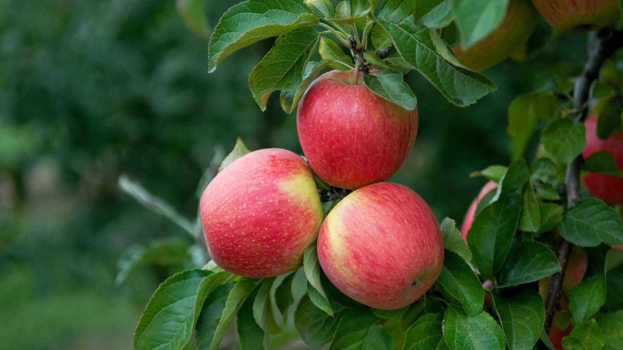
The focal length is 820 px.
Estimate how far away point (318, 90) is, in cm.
47.7
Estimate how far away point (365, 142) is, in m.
0.462
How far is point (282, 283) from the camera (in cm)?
54.6
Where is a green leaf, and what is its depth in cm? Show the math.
Position in the image: (494, 233)
Endpoints: (480, 272), (510, 193)
Size in pixels = √((510 − 480)² + (272 − 193)²) = 85 px
Actual size ≈ 5.5 cm
Distance from the camera = focal length × actual size ÷ size in pixels = 820 × 5.5 ÷ 85 = 53.1 cm
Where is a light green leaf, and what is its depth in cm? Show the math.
Position in the image: (283, 64)
Endpoints: (254, 98), (312, 28)
Size in pixels = √((312 − 254)² + (98 − 28)²) = 91 px
Actual size ≈ 5.3 cm
Distance from the camera = focal length × actual size ÷ size in pixels = 820 × 5.3 ÷ 91 = 47.8 cm
